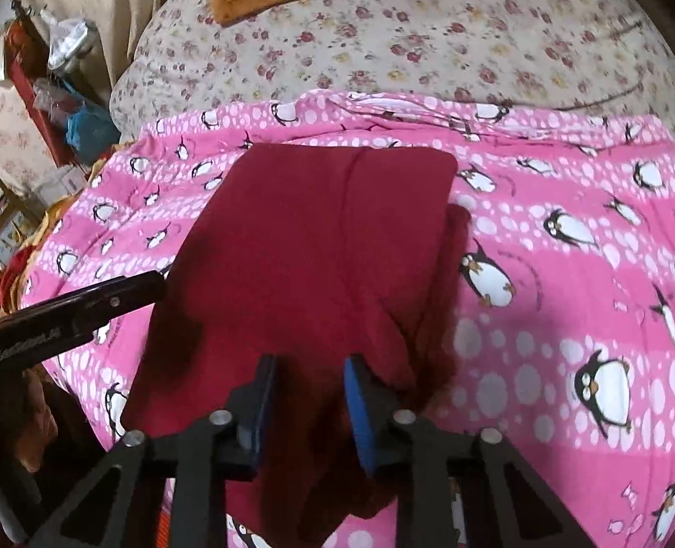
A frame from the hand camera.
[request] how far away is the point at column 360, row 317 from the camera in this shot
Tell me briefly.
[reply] The distance from the camera to the point at column 360, row 317 is 0.132 m.
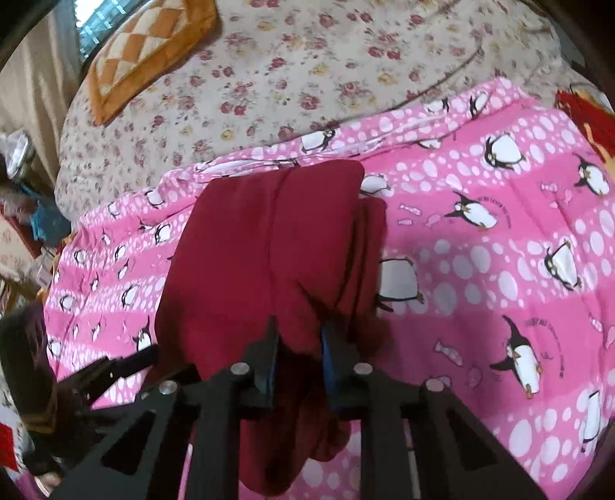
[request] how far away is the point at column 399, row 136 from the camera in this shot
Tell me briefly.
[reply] The distance from the camera to the point at column 399, row 136 is 0.251 m.
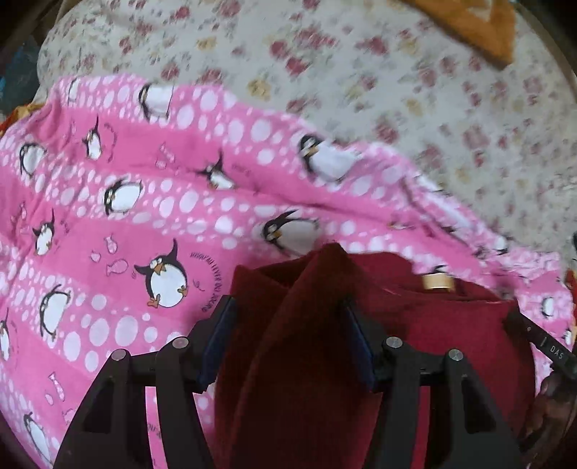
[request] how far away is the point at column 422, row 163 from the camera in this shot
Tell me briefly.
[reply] The distance from the camera to the point at column 422, row 163 is 0.200 m.
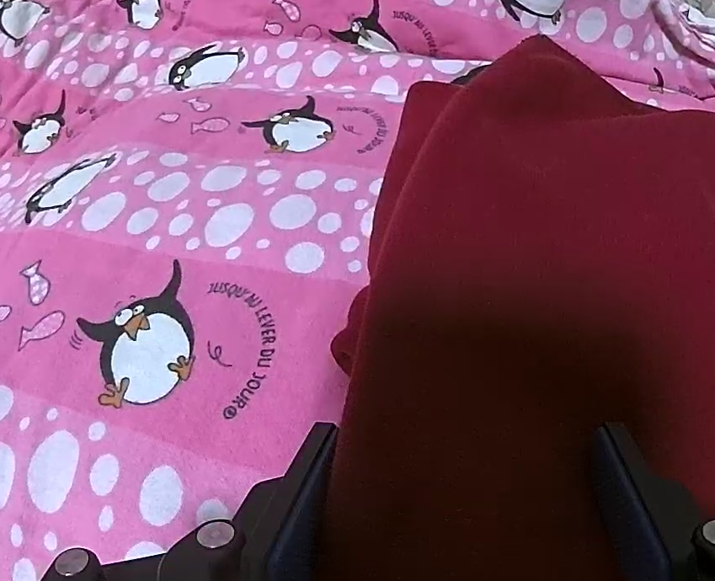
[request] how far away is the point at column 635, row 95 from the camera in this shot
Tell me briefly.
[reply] The distance from the camera to the point at column 635, row 95 is 0.267 m.
